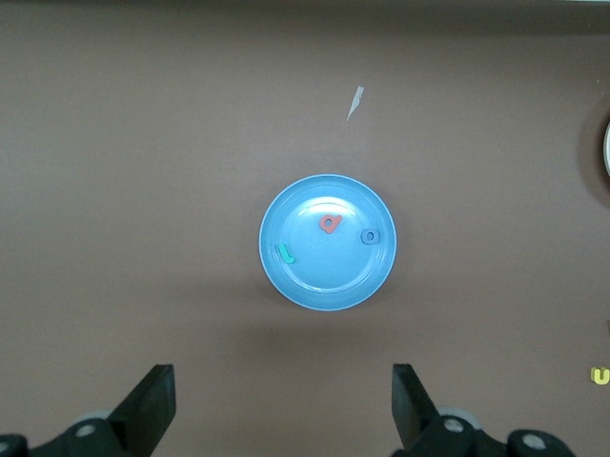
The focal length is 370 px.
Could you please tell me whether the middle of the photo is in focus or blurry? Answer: The middle of the photo looks reasonably sharp and in focus.
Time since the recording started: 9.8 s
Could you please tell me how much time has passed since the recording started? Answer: 9.8 seconds have passed since the recording started.
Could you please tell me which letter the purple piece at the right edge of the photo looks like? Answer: It's yellow, not purple, and resembles a U.
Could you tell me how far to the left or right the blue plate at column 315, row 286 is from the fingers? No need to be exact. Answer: 20 millimeters to the right
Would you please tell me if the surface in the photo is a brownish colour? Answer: Yes, it's brownish.
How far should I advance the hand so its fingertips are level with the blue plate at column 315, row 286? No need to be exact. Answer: 386 millimeters
